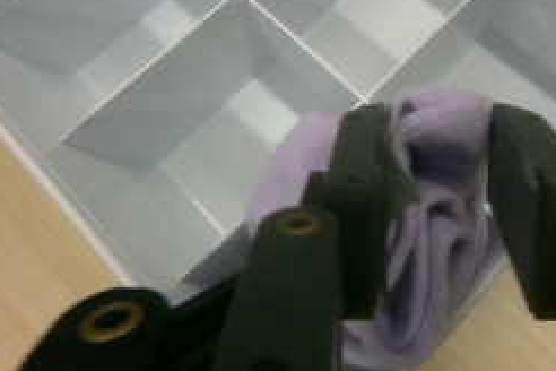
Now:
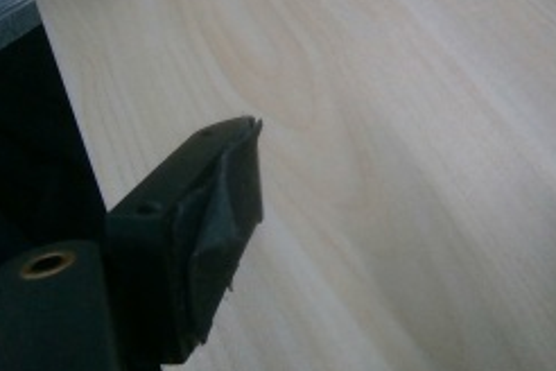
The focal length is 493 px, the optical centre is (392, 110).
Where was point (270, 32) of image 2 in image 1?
out of view
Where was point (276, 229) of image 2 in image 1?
out of view
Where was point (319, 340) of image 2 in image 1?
out of view
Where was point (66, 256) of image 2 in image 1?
on the gripper
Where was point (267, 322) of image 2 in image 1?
out of view
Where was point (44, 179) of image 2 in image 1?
out of view
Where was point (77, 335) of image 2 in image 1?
on the gripper
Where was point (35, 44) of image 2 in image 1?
out of view
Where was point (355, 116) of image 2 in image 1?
out of view
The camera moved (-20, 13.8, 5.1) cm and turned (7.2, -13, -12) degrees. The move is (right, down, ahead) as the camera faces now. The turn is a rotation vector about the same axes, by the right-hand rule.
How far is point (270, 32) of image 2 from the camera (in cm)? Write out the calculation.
Match in image 1: out of view, so can't triangulate
Depth: about 16.5 cm
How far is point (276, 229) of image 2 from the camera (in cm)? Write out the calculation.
Match in image 1: out of view, so can't triangulate
Depth: about 13.4 cm
